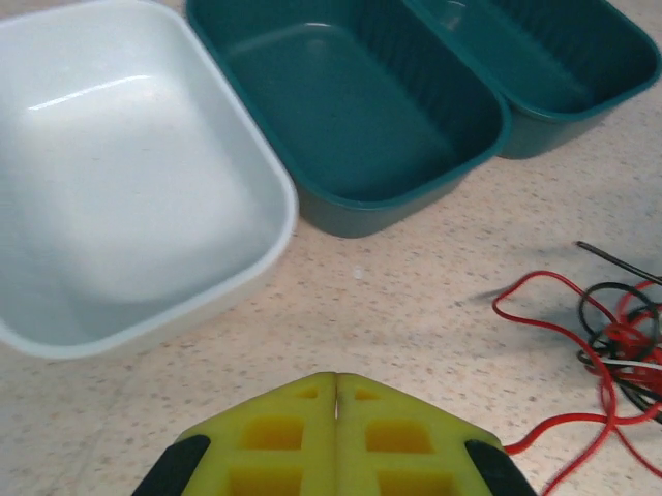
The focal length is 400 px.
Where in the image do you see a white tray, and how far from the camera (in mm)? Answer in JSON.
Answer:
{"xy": [146, 186], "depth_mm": 293}

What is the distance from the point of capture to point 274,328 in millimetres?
259

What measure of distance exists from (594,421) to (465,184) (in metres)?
0.19

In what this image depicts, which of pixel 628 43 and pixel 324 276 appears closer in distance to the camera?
pixel 324 276

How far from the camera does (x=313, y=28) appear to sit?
0.38 metres

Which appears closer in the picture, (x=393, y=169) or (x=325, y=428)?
(x=325, y=428)

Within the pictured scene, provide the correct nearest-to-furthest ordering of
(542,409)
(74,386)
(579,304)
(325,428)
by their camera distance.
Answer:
1. (325,428)
2. (74,386)
3. (542,409)
4. (579,304)

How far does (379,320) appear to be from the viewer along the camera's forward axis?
0.27 meters

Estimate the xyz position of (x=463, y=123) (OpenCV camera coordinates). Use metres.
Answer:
(0.103, -0.096, 0.311)

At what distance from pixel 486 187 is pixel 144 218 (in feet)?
0.86

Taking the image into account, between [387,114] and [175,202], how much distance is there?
0.619 ft

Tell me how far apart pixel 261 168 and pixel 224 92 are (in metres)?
0.06

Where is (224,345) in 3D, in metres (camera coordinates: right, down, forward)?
(-0.066, 0.061, 0.251)

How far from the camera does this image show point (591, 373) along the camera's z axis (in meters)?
0.27

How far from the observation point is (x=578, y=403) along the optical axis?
25.6 cm

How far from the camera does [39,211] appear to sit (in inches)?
10.68

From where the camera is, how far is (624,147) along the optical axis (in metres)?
0.36

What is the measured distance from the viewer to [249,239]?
0.28 metres

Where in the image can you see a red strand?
(528, 443)
